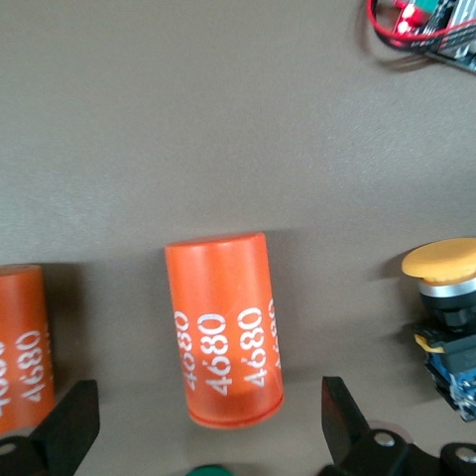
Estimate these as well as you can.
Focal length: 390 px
> I'd like the distance from the camera to the yellow-capped button seen at (x=454, y=260). Use inches. Leave out the unit.
7
> Compute the depth of the orange cylinder seen at (x=218, y=273) in camera coordinates. Use inches. Leave out the unit.
6
> With the gripper opened to 1 in, will the orange cylinder seen at (x=218, y=273) fit between the fingers? (yes/no)
no
> What is the longest measurement of the orange cylinder seen at (x=218, y=273)? Use inches. Leave out the unit.
3
